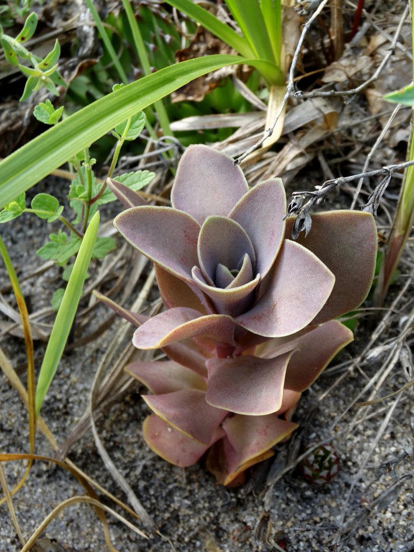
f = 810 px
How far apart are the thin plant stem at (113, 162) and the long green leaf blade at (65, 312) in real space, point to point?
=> Approx. 2.0 inches
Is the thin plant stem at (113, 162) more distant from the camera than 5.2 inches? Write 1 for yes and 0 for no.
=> 1
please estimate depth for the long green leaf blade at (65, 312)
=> Approx. 10.3 inches
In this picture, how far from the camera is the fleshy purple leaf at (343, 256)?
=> Approx. 9.5 inches
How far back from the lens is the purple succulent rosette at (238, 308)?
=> Approx. 9.7 inches
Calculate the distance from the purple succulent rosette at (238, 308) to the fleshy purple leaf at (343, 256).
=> Approx. 1.4 inches
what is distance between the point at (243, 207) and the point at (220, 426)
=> Approx. 3.1 inches
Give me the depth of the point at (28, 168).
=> Approx. 8.9 inches
